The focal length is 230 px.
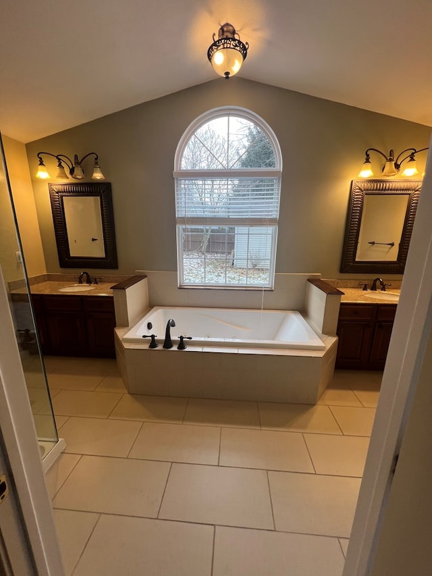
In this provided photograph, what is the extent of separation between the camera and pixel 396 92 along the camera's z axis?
2033mm

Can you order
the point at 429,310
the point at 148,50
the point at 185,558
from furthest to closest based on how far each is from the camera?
the point at 148,50
the point at 185,558
the point at 429,310

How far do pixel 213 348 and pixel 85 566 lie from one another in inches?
53.6

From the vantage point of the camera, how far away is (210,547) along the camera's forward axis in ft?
3.62

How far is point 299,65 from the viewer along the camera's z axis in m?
2.00

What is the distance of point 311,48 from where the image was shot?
1.77 meters

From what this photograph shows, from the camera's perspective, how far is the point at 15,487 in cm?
53

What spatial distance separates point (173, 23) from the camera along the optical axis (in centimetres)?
161

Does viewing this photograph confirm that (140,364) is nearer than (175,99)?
Yes

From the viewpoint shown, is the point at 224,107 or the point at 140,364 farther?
the point at 224,107

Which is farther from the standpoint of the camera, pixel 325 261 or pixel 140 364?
pixel 325 261

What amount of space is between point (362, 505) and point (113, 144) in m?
3.36

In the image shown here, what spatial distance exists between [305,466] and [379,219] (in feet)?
8.34

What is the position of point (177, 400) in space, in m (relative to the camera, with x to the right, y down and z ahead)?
(-0.33, 0.99, 2.04)

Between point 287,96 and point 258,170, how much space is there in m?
0.74

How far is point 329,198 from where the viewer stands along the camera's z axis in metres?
2.59

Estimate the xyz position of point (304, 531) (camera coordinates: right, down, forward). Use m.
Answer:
(0.44, 1.22, 1.17)

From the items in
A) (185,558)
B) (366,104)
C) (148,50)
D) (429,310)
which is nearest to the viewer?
(429,310)

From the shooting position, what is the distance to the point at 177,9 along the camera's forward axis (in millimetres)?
1520

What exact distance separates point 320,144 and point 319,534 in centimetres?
311

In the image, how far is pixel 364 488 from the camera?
2.30ft

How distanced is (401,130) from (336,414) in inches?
112

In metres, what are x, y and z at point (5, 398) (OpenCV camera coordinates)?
(-0.48, 0.25, 0.53)
